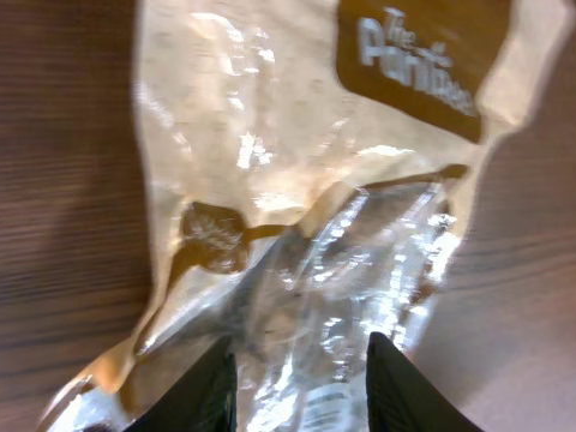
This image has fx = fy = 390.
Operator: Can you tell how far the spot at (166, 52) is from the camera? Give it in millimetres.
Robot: Around 98 millimetres.
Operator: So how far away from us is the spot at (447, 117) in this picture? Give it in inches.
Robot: Close to 4.6 inches.
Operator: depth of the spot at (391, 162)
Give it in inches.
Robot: I'd say 4.6 inches.
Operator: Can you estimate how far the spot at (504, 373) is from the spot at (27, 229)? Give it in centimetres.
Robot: The distance is about 26.5 centimetres.
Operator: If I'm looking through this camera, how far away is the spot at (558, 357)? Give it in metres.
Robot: Roughly 0.256 metres.
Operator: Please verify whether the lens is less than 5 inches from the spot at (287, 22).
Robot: Yes.
